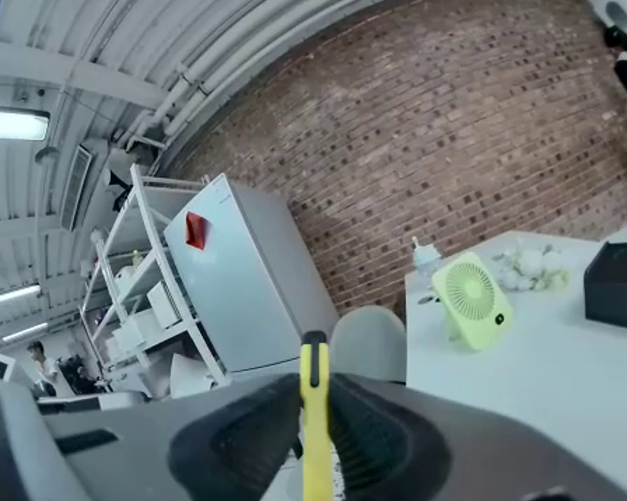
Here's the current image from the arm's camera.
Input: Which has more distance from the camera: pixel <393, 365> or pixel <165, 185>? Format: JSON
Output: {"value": "pixel <165, 185>"}
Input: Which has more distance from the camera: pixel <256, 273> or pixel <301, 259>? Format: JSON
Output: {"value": "pixel <301, 259>"}
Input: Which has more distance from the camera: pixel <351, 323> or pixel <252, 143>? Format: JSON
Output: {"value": "pixel <252, 143>"}
